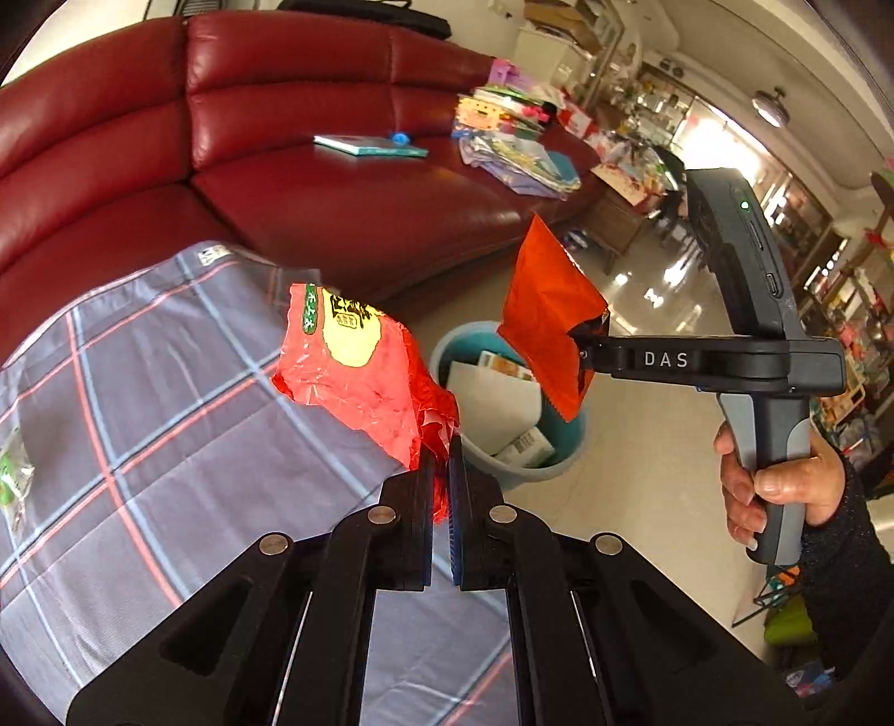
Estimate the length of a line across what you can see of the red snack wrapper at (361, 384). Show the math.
Physical size ≈ 5.0 cm
Endpoints: (339, 421), (399, 322)
Apparent size = √((399 - 339)² + (421 - 322)²) = 116 px
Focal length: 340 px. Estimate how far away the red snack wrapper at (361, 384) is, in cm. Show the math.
Distance = focal length · physical size / apparent size = 340 · 5.0 / 116 = 14.7 cm
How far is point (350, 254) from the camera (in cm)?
54.5
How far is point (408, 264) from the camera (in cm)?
63.3
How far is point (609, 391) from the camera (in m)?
1.147
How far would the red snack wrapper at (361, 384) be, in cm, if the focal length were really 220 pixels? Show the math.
Distance = focal length · physical size / apparent size = 220 · 5.0 / 116 = 9.5 cm
